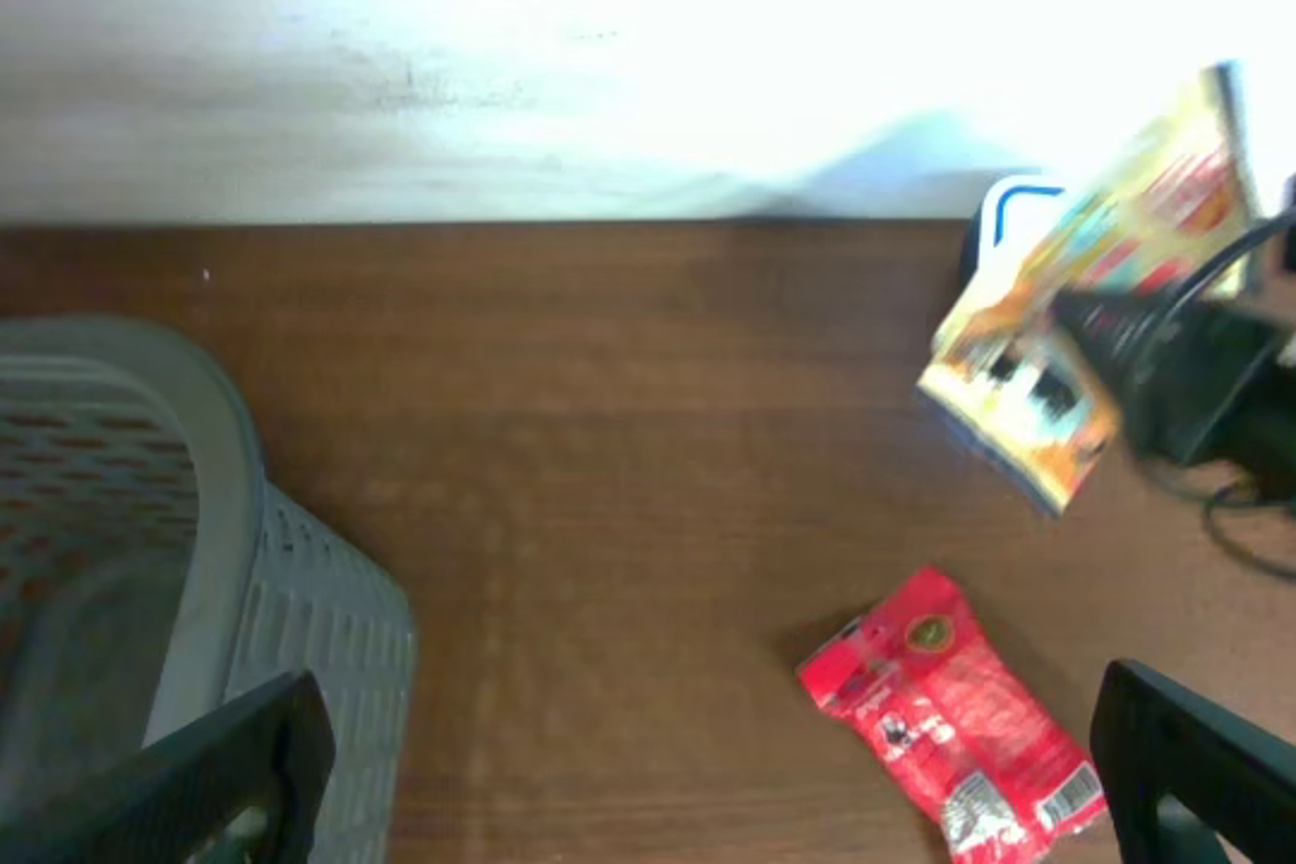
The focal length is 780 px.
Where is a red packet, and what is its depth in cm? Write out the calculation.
Pixel: (910, 680)
Endpoints: (895, 782), (1020, 685)
Size in the image = √((1020 − 895)² + (782 − 685)²) = 158 px
Real size ≈ 9.2 cm
Distance = focal length × real size / size in the image = 780 × 9.2 / 158 = 45.4 cm
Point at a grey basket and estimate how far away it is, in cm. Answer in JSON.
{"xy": [152, 586], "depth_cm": 48.6}
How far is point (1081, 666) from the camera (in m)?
0.488
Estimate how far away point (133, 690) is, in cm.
46.6
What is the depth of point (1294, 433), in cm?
31.4
